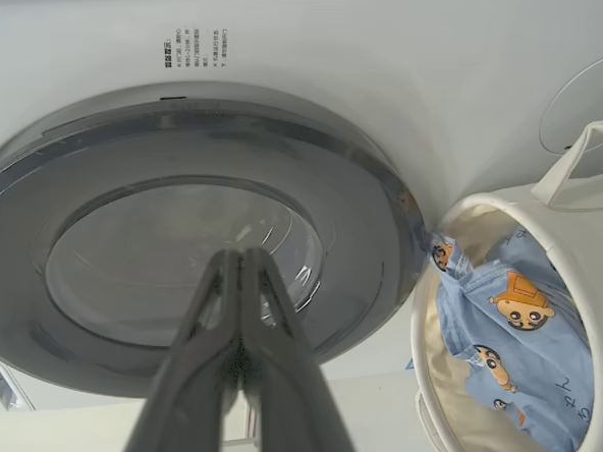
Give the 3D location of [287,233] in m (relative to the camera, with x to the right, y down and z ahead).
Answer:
(-0.018, 0.009, 0.554)

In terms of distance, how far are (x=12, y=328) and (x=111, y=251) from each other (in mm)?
134

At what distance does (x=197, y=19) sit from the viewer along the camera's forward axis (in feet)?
1.083

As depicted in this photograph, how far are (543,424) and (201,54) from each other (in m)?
0.412

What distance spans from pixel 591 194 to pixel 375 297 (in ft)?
0.787

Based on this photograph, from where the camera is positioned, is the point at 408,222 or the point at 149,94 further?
the point at 408,222

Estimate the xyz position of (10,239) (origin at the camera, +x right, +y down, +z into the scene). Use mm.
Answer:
(-255, 13, 411)

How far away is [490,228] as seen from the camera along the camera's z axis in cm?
52.3

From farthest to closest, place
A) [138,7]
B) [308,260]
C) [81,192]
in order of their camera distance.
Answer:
[308,260] → [81,192] → [138,7]

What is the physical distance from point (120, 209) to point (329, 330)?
0.301m

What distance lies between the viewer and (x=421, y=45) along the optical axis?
1.271ft

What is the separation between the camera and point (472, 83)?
426 millimetres

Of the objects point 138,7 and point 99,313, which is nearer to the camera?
point 138,7

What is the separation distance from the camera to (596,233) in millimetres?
396

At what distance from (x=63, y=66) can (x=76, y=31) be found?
30 mm

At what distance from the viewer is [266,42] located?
35.4 centimetres

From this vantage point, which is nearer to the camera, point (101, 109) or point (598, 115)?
point (101, 109)

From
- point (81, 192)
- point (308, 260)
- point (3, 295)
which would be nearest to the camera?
point (81, 192)

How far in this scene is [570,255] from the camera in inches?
14.66

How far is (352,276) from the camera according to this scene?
559 mm

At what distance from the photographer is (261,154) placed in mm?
387

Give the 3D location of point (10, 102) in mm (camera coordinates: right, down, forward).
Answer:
(-216, -91, 342)

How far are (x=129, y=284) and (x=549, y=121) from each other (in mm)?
465
